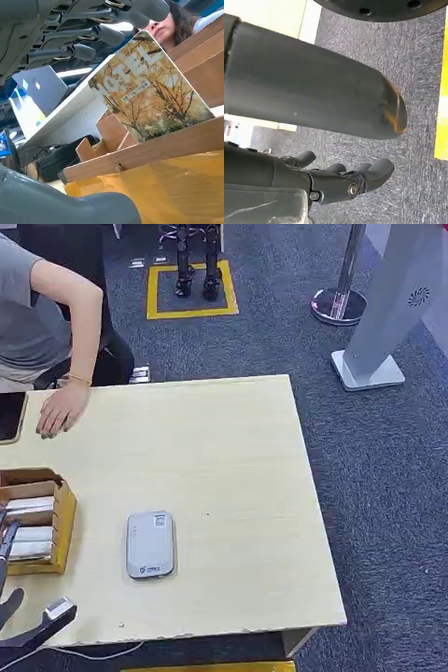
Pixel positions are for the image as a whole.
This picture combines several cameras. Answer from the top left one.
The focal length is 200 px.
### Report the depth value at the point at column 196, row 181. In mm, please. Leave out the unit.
106

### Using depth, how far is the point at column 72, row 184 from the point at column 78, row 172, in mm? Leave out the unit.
20

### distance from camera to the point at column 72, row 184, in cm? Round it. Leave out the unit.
21

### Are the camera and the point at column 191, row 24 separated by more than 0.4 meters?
yes

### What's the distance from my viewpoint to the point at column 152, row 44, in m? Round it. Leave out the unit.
0.09

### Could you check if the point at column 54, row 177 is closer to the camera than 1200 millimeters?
yes

